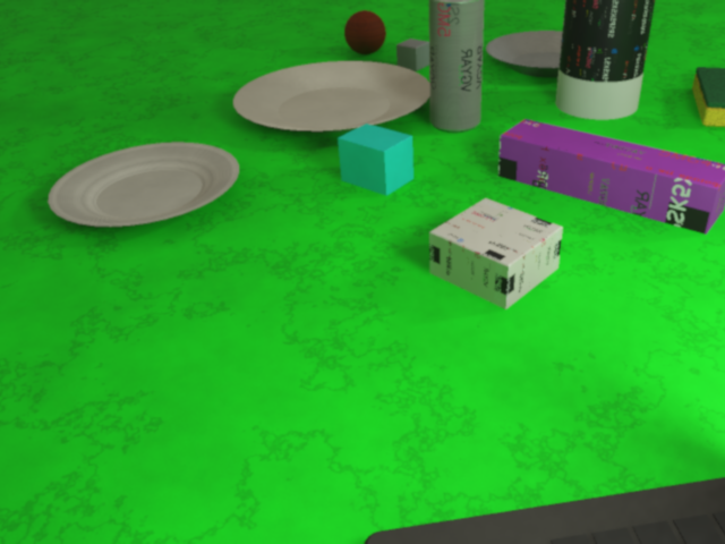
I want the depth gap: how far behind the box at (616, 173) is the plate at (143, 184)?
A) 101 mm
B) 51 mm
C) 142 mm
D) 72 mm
A
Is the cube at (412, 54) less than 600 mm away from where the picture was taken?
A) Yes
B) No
B
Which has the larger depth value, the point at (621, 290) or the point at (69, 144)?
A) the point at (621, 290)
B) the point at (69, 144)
B
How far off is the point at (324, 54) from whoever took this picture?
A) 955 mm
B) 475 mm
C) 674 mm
A
